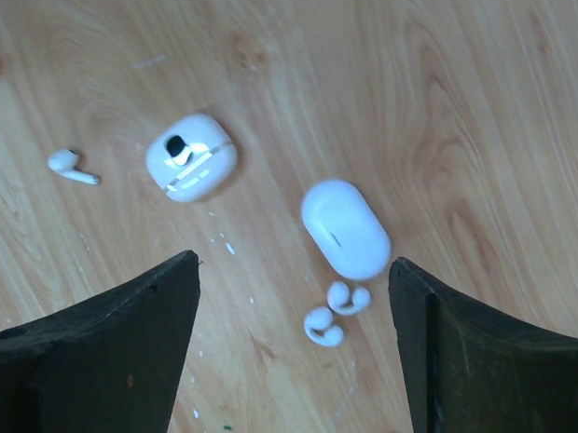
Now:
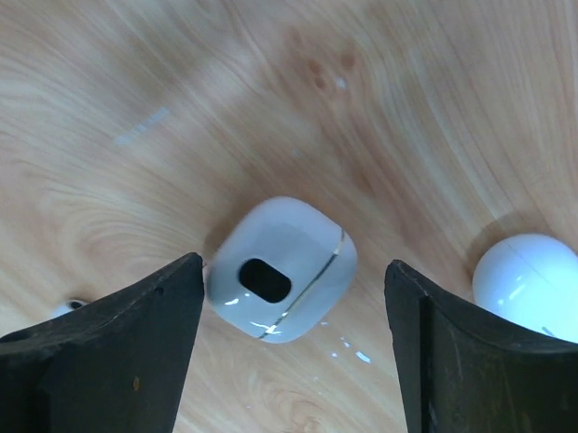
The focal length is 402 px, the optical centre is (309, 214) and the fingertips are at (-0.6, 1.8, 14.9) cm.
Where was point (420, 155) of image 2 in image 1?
[289, 120]
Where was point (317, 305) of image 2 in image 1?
[202, 179]
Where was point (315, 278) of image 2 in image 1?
[205, 157]
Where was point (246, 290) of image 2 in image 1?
[166, 152]
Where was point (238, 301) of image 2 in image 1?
[160, 159]
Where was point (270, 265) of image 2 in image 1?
[184, 141]
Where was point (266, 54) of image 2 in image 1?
[220, 42]
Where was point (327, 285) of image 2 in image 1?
[211, 168]
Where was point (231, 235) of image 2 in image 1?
[171, 128]
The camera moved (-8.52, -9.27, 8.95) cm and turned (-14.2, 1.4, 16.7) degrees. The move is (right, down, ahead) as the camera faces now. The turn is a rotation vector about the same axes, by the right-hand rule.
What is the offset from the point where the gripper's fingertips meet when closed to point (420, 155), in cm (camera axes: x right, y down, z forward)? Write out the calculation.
Match in image 1: (289, 120)
Lens distortion: small
Without the rotation = (289, 120) rotated by (14.2, -1.4, -16.7) degrees = (233, 20)
Shift in x = 233 − 420 = -187 px
Pixels from centre = 233 − 309 = -76 px
Depth = (focal length × move right − pixels from centre × move ahead) ÷ shift = (402 × (-8.52) − (-76) × 8.95) ÷ (-187) = (-3425.04 − (-680.2)) ÷ (-187) = -2744.84 ÷ (-187) = 14.7 cm
Right of the camera = (x − centre x) × depth ÷ focal length = (420 − 309) × 14.7 ÷ 402 = 4.1 cm
Down from the camera = (y − centre y) × depth ÷ focal length = (155 − 214) × 14.7 ÷ 402 = -2.2 cm
Offset = (right, down, depth) − fingertips = (4.1, -2.2, 14.7) − (-0.6, 1.8, 14.9) = (4.7, -4.0, -0.2) cm
Between the fingers? no
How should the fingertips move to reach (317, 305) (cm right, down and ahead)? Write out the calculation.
Match in image 1: (202, 179)
Lens distortion: small
Without the rotation = (202, 179) rotated by (14.2, -1.4, -16.7) degrees = (166, 111)
Shift in y = 111 − 305 = -194 px
Pixels from centre = 111 − 214 = -103 px
Depth = (focal length × move down − pixels from centre × move ahead) ÷ shift = (402 × (-9.27) − (-103) × 8.95) ÷ (-194) = (-3726.54 − (-921.85)) ÷ (-194) = -2804.69 ÷ (-194) = 14.5 cm
Right of the camera = (x − centre x) × depth ÷ focal length = (317 − 309) × 14.5 ÷ 402 = 0.3 cm
Down from the camera = (y − centre y) × depth ÷ focal length = (305 − 214) × 14.5 ÷ 402 = 3.3 cm
Offset = (right, down, depth) − fingertips = (0.3, 3.3, 14.5) − (-0.6, 1.8, 14.9) = (0.9, 1.5, -0.4) cm
Between the fingers? yes
